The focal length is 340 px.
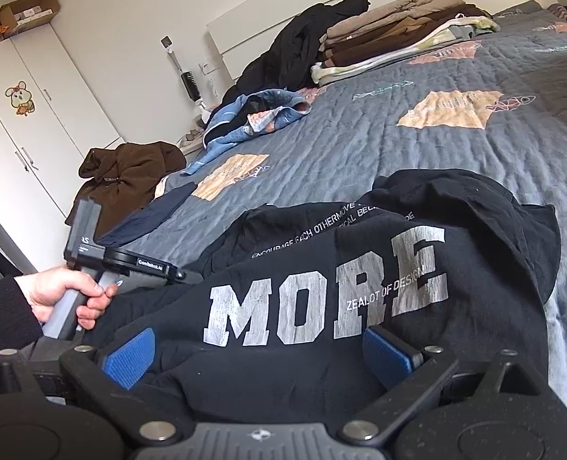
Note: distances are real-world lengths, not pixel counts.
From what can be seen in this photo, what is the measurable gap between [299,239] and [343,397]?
19.8cm

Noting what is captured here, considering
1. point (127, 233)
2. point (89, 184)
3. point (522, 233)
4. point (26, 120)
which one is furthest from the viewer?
point (26, 120)

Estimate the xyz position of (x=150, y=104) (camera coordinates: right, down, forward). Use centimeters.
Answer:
(-90.5, -88.1, 216.2)

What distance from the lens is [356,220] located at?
0.356 m

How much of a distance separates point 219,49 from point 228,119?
2.732 feet

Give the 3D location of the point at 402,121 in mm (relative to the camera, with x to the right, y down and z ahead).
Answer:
(232, -210, 623)

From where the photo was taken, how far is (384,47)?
106.7 cm

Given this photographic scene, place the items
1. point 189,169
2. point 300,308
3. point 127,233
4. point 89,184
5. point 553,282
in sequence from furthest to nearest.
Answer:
1. point 89,184
2. point 189,169
3. point 127,233
4. point 300,308
5. point 553,282

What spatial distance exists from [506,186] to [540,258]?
176 mm

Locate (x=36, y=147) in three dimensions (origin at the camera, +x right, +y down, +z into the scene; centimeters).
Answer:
(-157.6, -55.8, 178.6)

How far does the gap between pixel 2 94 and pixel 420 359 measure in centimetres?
252.7

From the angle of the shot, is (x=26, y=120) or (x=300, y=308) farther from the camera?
(x=26, y=120)

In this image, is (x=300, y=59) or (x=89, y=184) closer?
(x=300, y=59)

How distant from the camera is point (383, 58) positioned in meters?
1.062

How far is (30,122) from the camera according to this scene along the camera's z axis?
1.753 m

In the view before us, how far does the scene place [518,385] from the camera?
74mm

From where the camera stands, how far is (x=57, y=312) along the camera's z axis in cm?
36.0

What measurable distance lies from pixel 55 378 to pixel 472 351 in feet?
0.695

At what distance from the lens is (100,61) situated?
2.022 metres

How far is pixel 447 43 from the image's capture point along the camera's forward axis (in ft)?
3.179

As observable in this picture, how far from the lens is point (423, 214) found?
31.9 centimetres

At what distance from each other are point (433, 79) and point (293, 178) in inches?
19.31

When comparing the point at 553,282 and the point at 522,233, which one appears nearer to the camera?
the point at 553,282
